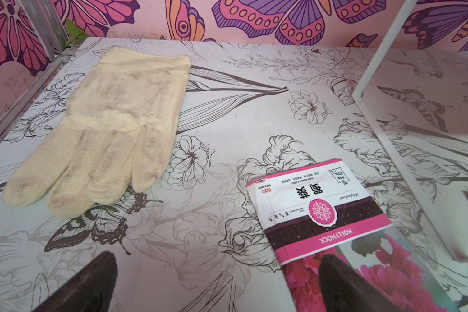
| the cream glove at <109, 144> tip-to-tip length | 244 mm |
